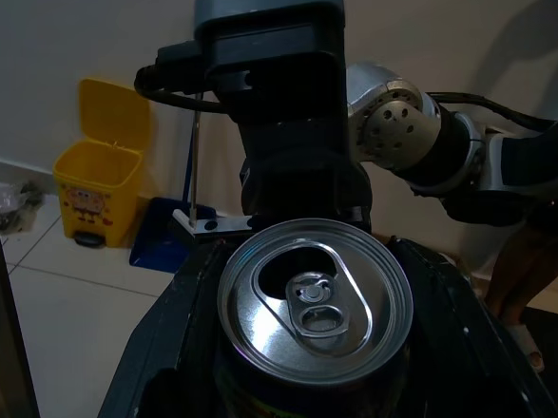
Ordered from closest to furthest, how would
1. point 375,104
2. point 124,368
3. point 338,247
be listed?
point 124,368
point 338,247
point 375,104

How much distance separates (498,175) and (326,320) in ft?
0.95

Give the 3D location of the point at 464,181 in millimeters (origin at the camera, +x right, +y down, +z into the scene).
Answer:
(157, -23, 317)

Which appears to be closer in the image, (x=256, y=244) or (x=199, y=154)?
(x=256, y=244)

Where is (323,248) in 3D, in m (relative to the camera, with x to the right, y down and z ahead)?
(0.011, 0.009, 0.089)

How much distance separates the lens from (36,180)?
1053mm

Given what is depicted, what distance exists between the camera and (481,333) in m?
0.07

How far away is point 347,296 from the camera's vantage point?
79 millimetres

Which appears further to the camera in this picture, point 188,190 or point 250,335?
point 188,190

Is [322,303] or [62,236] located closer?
[322,303]

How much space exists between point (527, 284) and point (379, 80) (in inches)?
39.79

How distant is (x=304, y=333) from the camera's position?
72 mm

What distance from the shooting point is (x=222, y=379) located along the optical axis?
0.07 metres

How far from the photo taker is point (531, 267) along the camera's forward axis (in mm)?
998

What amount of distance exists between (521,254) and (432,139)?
90.3 cm

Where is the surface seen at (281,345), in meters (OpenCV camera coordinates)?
(0.001, 0.026, 0.071)

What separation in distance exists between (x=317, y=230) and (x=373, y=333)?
0.03 metres

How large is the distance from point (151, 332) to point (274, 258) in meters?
0.03

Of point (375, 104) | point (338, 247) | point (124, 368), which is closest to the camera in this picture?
point (124, 368)

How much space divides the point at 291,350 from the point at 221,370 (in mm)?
16

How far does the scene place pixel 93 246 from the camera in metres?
1.01

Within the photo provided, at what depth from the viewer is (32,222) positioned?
1021 mm

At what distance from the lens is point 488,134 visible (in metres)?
0.31
